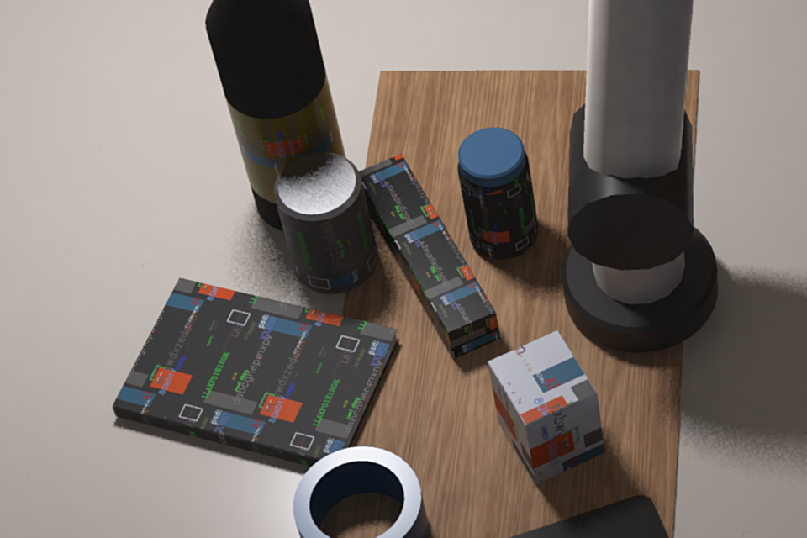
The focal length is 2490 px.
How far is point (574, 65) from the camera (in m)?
2.272
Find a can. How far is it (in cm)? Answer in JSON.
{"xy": [326, 223], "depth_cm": 206.5}
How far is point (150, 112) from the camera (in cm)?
230.7
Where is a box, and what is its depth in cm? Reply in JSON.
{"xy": [546, 407], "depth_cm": 194.1}
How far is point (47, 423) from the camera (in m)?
2.107
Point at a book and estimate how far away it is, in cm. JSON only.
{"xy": [256, 373], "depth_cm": 208.8}
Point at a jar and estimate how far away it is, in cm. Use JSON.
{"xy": [498, 193], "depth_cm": 206.7}
